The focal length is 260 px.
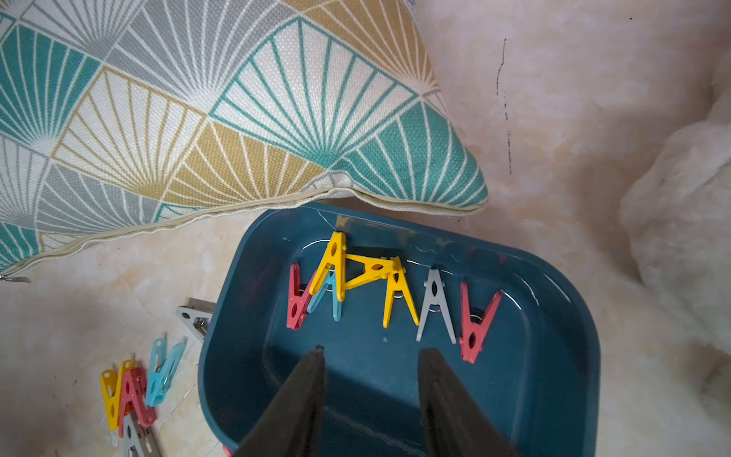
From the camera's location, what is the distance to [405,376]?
212 mm

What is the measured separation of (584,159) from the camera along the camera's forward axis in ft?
0.751

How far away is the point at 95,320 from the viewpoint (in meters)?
0.298

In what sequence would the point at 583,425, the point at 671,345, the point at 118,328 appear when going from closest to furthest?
the point at 583,425
the point at 671,345
the point at 118,328

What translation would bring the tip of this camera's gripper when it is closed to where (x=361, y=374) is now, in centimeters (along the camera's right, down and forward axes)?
(-0.6, 6.9, 12.4)

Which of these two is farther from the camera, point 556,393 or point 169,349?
point 169,349

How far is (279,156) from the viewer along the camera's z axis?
0.523ft

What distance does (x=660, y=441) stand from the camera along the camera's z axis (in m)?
0.173

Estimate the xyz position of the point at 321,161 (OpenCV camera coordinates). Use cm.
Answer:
(-2.9, -3.6, 15.8)

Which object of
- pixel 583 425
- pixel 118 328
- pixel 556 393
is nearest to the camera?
pixel 583 425

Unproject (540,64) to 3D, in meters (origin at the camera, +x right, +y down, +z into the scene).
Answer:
(0.176, -0.153, 0.261)

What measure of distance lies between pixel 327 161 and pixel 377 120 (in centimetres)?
3.8

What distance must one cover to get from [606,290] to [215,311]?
1.000 feet

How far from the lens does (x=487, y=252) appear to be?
16.8 cm

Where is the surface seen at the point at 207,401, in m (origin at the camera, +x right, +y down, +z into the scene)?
(-0.115, 0.118, 0.182)

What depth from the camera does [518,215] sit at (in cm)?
22.9

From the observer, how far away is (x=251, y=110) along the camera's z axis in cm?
14.7

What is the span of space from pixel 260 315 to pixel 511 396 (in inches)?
8.56

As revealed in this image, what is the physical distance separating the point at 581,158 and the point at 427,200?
17.5 cm

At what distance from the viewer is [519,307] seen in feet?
0.673

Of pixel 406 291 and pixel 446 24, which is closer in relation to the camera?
pixel 406 291

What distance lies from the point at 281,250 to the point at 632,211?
0.262 metres

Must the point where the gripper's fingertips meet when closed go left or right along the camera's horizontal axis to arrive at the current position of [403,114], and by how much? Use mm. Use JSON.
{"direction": "right", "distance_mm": 19}

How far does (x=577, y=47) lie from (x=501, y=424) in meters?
0.333

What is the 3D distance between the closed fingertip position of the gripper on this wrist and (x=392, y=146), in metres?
0.104

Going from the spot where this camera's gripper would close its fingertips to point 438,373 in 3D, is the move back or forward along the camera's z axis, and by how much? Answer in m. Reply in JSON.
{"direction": "back", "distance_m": 0.017}

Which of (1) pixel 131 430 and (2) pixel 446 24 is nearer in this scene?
(1) pixel 131 430
